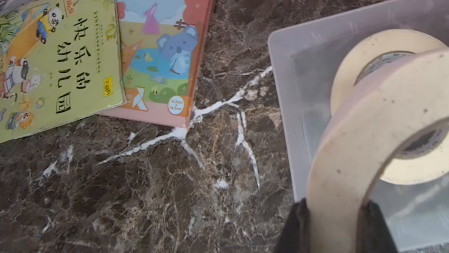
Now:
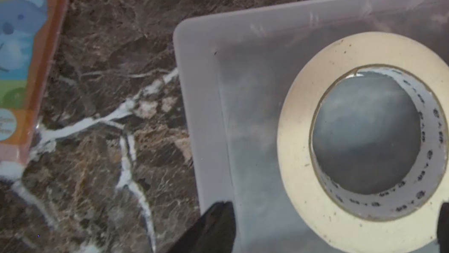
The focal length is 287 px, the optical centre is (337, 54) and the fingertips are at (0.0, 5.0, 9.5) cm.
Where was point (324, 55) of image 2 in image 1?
[358, 48]
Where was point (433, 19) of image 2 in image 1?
[447, 18]
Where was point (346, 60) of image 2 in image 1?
[373, 50]
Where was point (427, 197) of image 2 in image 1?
[438, 143]
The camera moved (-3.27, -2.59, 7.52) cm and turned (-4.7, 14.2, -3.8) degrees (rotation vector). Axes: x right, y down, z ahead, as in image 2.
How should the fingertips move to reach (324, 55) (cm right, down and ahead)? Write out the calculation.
Match in image 1: (358, 48)
Lens distortion: small
Without the rotation = (358, 48) rotated by (4.7, -14.2, 3.8) degrees = (287, 23)
Shift in x = 287 - 324 = -37 px
Pixels from centre = 287 - 337 = -50 px
Depth = (focal length * move right - pixels from centre * move ahead) / shift = (287 * (-3.27) - (-50) * 7.52) / (-37) = (-938.49 - (-376)) / (-37) = -562.49 / (-37) = 15.2 cm
Right of the camera = (x - centre x) * depth / focal length = (324 - 337) * 15.2 / 287 = -0.7 cm
Down from the camera = (y - centre y) * depth / focal length = (55 - 54) * 15.2 / 287 = 0.1 cm
From the fingertips = (right, down, depth) - fingertips = (-0.7, 0.1, 15.2) - (0.0, 5.0, 9.5) = (-0.7, -4.9, 5.7) cm
If I closed now, would that point be between the fingertips? no
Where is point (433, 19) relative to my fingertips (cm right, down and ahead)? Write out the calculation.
Match in image 1: (447, 18)
Lens distortion: small
Without the rotation = (447, 18) rotated by (4.7, -14.2, 3.8) degrees = (375, 1)
Shift in x = 375 - 433 = -58 px
Pixels from centre = 375 - 337 = 38 px
Depth = (focal length * move right - pixels from centre * move ahead) / shift = (287 * (-3.27) - 38 * 7.52) / (-58) = (-938.49 - 285.76) / (-58) = -1224.25 / (-58) = 21.1 cm
Right of the camera: about 7.1 cm
Down from the camera: about -2.4 cm
From the fingertips = (right, down, depth) - fingertips = (7.1, -2.4, 21.1) - (0.0, 5.0, 9.5) = (7.1, -7.4, 11.6) cm
If I closed now, would that point be between the fingertips? no
